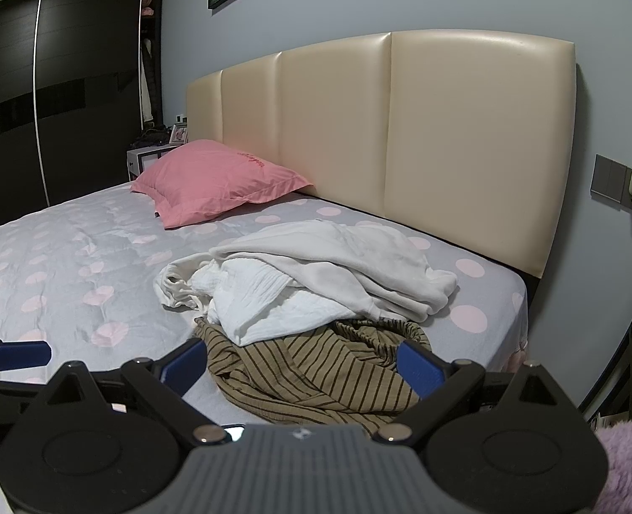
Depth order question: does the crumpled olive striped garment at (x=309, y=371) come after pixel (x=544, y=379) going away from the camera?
yes
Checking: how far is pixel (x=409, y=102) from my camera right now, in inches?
about 26.9 inches
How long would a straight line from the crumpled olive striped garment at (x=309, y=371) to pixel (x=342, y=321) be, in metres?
about 0.082 metres
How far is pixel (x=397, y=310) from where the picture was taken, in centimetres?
about 44.2 centimetres
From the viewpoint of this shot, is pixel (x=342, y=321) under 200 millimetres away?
no
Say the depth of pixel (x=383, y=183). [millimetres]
about 829 millimetres
